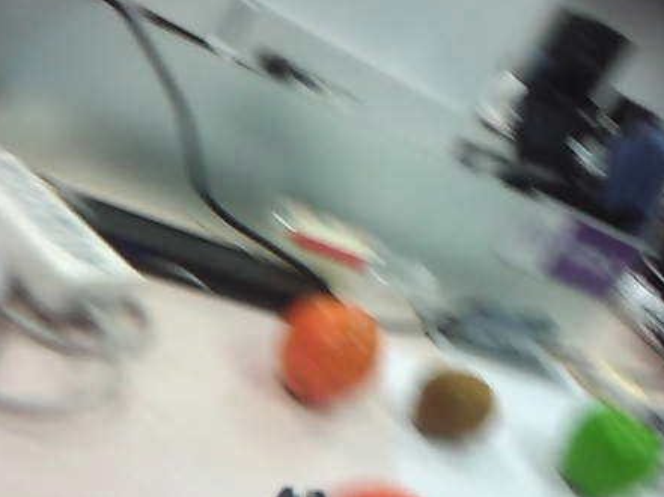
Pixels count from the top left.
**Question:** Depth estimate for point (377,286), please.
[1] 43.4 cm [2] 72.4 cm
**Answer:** [2] 72.4 cm

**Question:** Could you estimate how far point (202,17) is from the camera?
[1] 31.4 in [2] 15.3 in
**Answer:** [1] 31.4 in

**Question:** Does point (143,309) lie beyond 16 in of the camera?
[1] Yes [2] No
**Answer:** [1] Yes

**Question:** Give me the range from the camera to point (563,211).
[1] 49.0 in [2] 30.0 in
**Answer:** [2] 30.0 in

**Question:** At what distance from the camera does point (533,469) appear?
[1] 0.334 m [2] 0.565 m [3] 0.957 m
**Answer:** [2] 0.565 m

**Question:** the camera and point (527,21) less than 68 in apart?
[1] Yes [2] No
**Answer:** [1] Yes

